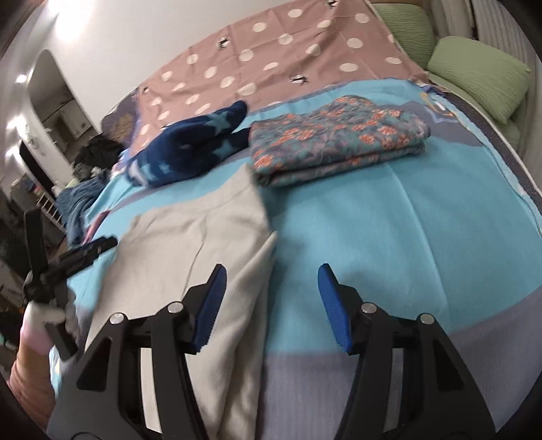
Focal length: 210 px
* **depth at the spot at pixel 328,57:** 638 millimetres.
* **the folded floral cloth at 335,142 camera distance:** 189 millimetres.
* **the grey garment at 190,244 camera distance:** 192 millimetres.
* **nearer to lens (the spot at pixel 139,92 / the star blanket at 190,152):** The star blanket at 190,152.
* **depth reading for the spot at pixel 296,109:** 560 millimetres.
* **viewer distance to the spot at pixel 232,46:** 781 millimetres.
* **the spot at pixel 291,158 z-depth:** 189 millimetres.
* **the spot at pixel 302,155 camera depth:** 188 millimetres.
